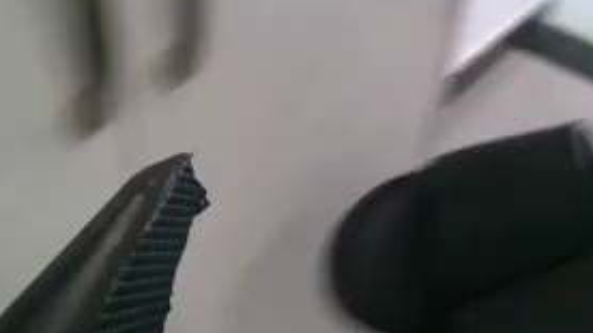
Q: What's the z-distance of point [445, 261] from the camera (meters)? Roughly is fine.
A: ~0.30 m
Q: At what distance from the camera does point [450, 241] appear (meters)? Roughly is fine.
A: ~0.30 m
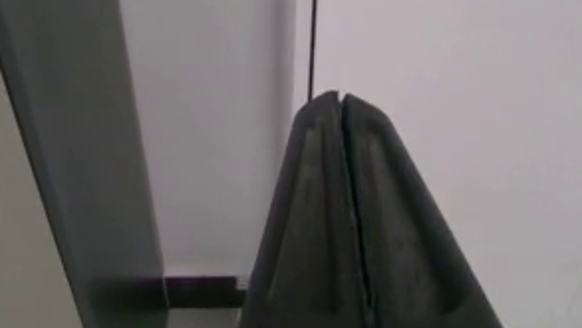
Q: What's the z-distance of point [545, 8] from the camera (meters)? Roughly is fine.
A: ~0.32 m
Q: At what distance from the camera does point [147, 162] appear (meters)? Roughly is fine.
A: ~0.71 m
